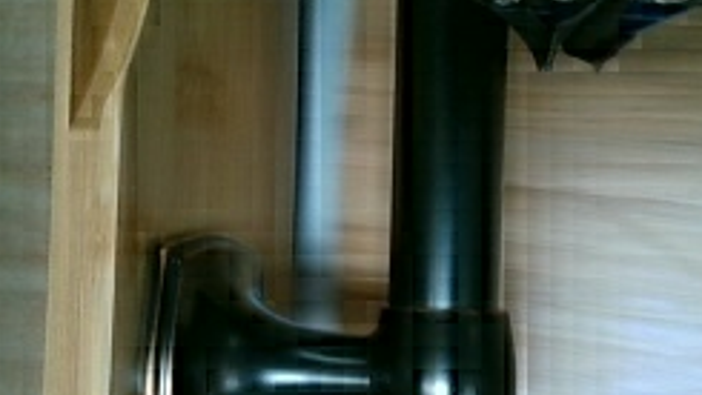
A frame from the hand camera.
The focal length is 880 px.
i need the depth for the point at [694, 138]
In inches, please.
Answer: 8.6
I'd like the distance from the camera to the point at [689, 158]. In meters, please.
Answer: 0.219
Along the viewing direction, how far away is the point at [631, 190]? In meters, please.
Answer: 0.222
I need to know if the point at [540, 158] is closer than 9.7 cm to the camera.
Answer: no
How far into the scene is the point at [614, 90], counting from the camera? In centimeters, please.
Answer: 22.4
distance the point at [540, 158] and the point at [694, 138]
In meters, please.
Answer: 0.038
